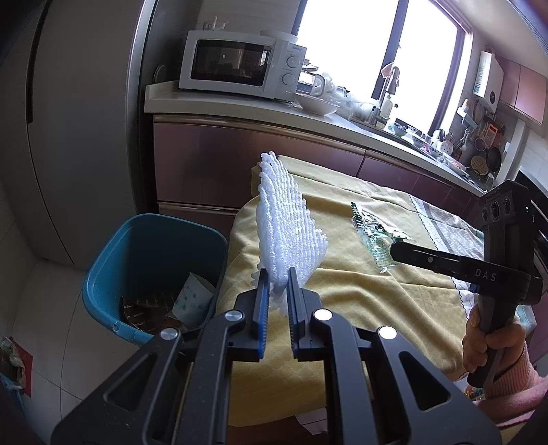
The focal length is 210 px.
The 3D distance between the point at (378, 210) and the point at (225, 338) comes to 400mm.
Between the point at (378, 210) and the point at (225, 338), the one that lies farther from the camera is the point at (378, 210).
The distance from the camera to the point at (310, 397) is 129mm.
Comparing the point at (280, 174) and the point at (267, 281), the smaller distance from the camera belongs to the point at (267, 281).
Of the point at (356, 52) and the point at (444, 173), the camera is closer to the point at (444, 173).
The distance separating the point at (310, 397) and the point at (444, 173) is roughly 1126mm.
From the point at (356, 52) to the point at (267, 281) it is 1469mm.
